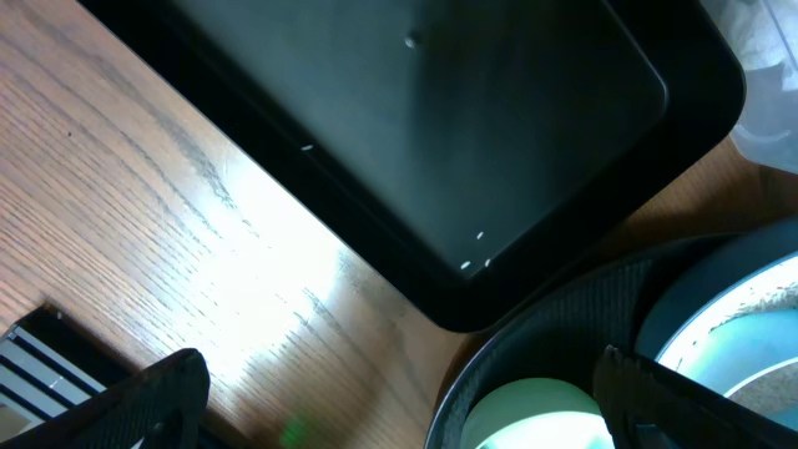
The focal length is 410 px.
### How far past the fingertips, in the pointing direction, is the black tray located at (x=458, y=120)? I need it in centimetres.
16.0 centimetres

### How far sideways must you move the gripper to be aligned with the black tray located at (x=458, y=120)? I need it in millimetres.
right 32 millimetres

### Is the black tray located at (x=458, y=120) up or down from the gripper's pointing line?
up

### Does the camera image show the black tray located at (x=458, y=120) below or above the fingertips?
above

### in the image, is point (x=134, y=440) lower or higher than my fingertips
lower

